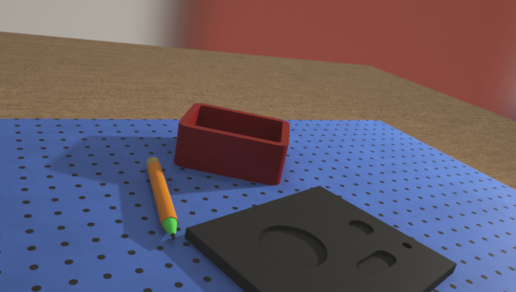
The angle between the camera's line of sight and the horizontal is 21 degrees.
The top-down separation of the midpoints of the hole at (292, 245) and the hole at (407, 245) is 102mm.
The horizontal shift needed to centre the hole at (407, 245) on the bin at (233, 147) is 202mm.
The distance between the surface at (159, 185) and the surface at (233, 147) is 88mm.
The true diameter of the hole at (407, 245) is 8mm.
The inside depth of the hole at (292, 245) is 4mm.
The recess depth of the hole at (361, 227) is 4mm.
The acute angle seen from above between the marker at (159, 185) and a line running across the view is 70 degrees.
